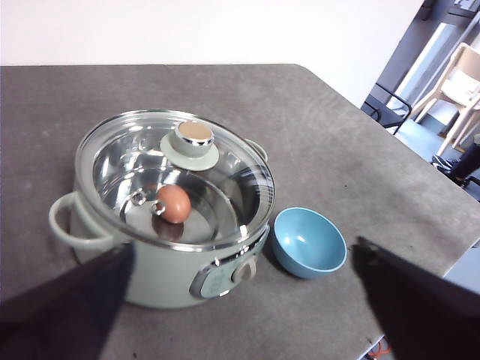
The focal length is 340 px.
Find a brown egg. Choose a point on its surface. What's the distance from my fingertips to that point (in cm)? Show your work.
Where the fingertips would meet: pixel (245, 249), depth ≈ 13.3 cm
Brown egg: pixel (175, 200), depth ≈ 45.4 cm
Forward = object depth - fingertip depth = 45.4 - 13.3 = 32.1 cm
Right of the fingertips ≈ -9.3 cm
Down from the fingertips ≈ 0.0 cm
Straight-line distance = √(forward² + right² + down²) = √(32.1² + (-9.3)² + 0.0²) = 33.4 cm
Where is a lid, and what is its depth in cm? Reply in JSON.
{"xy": [140, 151], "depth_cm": 45.4}
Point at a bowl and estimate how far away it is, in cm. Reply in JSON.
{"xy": [309, 244], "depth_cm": 55.1}
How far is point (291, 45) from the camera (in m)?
1.135
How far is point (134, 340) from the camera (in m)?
0.387
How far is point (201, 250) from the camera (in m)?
0.344
